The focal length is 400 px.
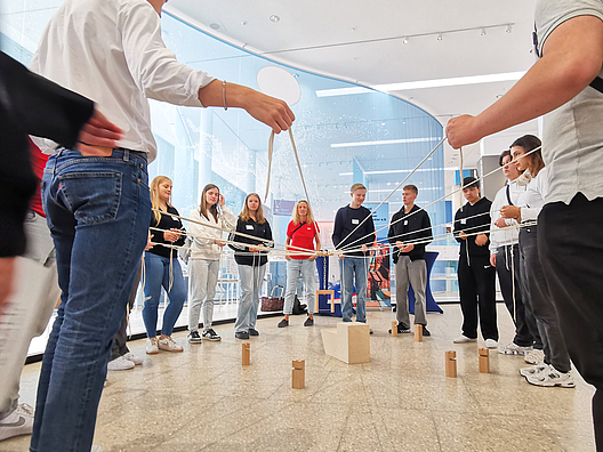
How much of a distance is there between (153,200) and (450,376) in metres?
2.28

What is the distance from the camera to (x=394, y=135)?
23.8ft

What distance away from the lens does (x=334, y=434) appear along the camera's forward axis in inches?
52.2

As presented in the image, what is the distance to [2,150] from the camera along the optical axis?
23cm

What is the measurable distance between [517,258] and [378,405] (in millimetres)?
1826

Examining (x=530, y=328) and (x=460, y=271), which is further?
(x=460, y=271)

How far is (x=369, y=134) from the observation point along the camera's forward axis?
6.99 meters

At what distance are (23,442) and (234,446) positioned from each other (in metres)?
0.67

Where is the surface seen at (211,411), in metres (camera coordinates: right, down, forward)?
(-0.35, 0.73, 1.58)

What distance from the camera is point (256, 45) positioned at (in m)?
5.80

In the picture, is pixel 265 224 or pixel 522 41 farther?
pixel 522 41

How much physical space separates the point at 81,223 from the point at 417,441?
1.16 meters

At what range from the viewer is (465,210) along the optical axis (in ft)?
11.1

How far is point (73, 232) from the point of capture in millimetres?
870

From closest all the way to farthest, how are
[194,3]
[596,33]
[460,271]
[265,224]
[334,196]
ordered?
[596,33] → [460,271] → [265,224] → [194,3] → [334,196]

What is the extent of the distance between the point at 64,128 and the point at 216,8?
5371 mm

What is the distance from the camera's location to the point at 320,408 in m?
1.60

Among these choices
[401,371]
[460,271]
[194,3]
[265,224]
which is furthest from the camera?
[194,3]

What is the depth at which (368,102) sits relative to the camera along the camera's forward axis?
7039 millimetres

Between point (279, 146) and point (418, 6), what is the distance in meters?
2.78

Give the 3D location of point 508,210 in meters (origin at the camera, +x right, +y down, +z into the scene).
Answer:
(1.12, -0.08, 2.09)

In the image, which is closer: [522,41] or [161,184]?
[161,184]

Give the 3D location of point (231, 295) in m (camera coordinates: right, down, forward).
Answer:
(-1.06, 1.06, 6.11)
